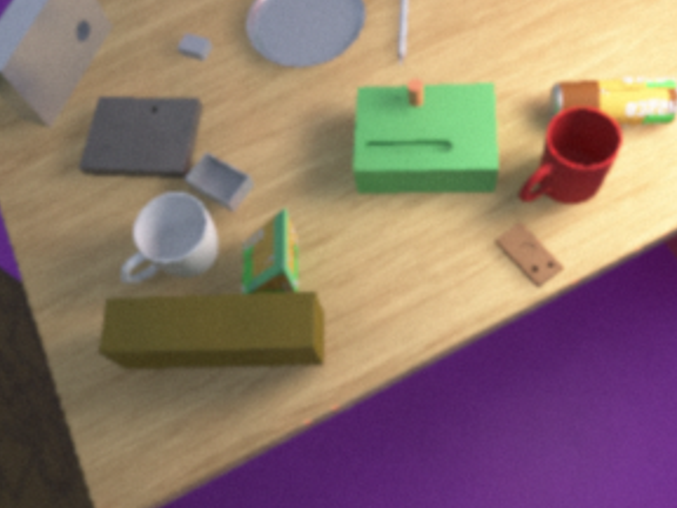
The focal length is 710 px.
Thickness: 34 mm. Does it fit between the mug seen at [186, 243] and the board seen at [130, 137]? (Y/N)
Y
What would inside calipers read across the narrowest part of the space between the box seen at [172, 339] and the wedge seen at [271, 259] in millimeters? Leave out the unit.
21
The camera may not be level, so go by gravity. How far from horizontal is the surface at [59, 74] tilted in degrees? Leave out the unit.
90
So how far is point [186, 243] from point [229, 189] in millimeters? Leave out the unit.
84
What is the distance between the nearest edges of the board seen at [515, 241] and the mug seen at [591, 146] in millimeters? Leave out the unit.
23
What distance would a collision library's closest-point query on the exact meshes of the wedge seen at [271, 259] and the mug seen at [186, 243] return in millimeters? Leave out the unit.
30
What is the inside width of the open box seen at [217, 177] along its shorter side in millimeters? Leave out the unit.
39
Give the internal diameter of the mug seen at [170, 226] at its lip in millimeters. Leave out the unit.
80
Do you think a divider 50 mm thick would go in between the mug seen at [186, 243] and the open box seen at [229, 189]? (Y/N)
N
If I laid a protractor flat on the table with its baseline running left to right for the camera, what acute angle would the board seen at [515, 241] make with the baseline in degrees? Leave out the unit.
54
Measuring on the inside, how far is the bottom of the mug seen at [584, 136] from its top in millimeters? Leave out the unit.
81
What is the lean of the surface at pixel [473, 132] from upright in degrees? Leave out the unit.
90
